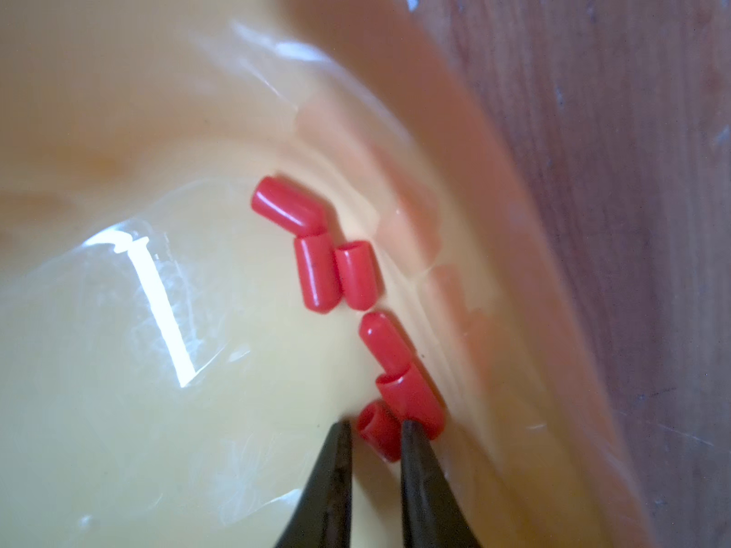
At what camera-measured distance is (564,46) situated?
8.3 centimetres

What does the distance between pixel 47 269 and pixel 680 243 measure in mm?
191

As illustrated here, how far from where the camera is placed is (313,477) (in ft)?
0.240

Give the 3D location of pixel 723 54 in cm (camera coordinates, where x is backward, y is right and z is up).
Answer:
(-8.7, 11.1, 6.3)

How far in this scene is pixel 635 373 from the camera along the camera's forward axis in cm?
10.7

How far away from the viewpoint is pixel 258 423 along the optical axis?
3.90 inches

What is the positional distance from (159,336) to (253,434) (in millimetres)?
39

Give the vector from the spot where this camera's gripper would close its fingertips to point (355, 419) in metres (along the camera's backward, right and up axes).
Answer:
(-0.006, -0.010, 0.005)

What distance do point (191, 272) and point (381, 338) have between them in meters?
0.057

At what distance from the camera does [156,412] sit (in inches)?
3.73

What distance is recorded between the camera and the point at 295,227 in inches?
3.42

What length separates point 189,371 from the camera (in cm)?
9.4

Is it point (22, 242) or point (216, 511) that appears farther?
point (216, 511)

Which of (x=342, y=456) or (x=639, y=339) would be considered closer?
(x=342, y=456)

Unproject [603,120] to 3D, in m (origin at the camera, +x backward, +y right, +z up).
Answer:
(-0.088, 0.072, 0.043)

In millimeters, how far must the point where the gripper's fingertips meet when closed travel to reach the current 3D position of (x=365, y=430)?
8

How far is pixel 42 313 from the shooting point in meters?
0.087

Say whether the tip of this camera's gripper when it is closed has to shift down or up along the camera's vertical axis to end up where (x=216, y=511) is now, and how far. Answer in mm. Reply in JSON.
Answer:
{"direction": "down", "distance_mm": 22}

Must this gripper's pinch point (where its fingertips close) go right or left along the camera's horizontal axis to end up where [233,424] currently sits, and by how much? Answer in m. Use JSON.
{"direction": "left", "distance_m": 0.047}

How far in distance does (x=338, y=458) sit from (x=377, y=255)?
0.170 ft

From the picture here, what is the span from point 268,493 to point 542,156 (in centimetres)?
13.1

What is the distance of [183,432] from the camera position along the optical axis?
97mm

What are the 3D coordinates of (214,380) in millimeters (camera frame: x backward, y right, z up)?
(-95, -45, -29)

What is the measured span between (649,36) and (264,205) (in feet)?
0.396
